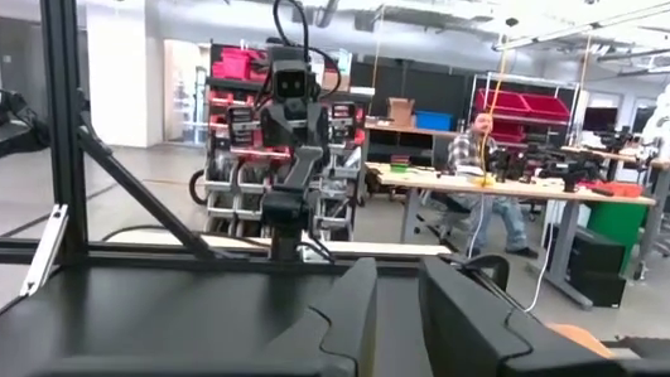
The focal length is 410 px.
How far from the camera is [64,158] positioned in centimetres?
66.5

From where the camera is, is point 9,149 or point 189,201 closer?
point 9,149

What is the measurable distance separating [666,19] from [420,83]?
292.1 cm

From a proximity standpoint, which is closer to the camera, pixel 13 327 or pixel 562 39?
pixel 13 327

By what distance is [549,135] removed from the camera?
15.600 ft

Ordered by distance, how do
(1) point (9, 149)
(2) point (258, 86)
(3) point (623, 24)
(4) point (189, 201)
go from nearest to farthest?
(1) point (9, 149) < (2) point (258, 86) < (4) point (189, 201) < (3) point (623, 24)

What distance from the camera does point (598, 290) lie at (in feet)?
8.551

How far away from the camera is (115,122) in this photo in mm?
5499

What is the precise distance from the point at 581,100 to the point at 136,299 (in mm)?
5436

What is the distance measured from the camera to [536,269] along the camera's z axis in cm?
311.5

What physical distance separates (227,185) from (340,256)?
1.582 m

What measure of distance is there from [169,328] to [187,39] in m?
5.518

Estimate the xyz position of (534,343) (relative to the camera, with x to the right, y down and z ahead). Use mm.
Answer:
(30, 24, 60)

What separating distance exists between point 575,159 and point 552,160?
0.170 m

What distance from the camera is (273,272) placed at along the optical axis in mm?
728

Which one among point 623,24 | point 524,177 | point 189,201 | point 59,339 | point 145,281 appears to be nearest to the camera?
point 59,339

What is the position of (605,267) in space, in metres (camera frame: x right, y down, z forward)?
(1.798, 0.528, 2.604)

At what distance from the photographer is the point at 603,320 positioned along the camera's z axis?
2.372m

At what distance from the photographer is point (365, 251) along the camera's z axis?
83.3 cm

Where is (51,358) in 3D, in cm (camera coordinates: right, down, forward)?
(-31.3, 18.8, 45.9)

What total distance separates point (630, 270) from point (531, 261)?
770mm

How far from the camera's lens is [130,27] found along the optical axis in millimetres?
5288
